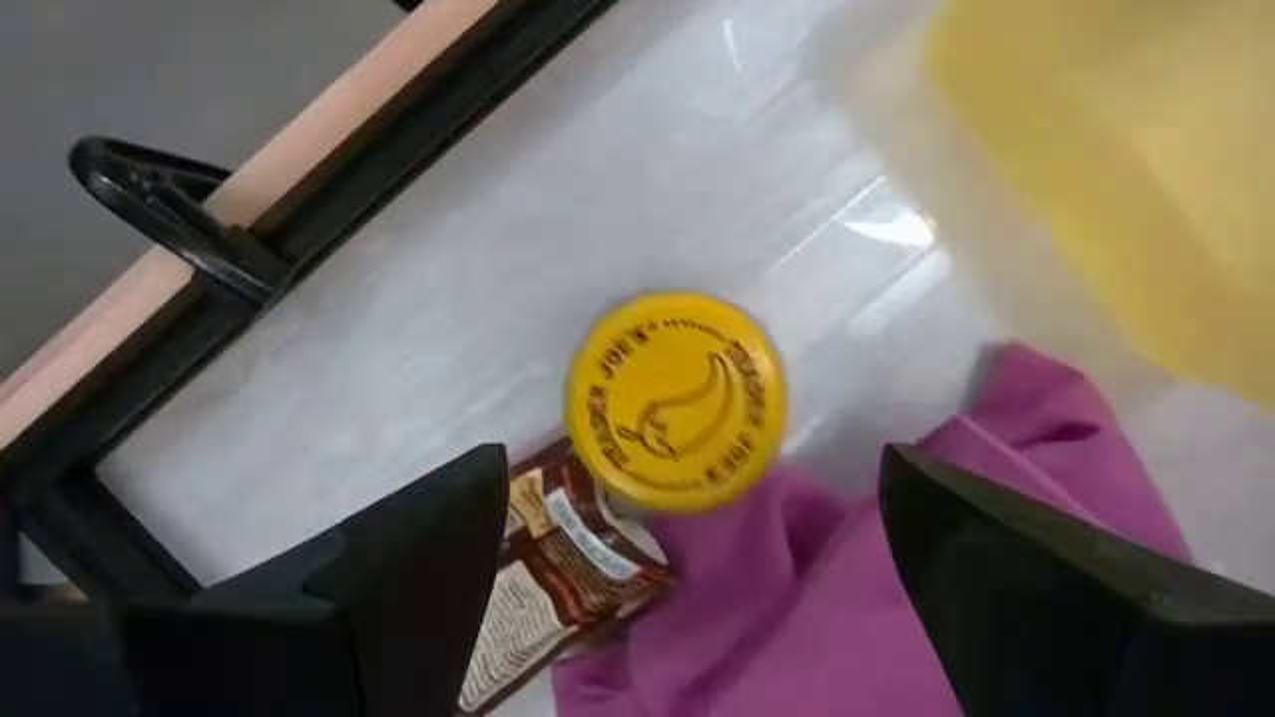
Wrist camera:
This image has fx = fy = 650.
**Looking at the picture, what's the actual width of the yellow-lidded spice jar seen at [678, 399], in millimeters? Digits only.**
79

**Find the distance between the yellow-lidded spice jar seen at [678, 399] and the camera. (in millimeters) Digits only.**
231

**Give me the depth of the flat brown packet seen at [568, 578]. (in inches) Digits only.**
9.3

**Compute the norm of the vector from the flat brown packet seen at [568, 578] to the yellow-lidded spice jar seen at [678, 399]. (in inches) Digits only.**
3.0

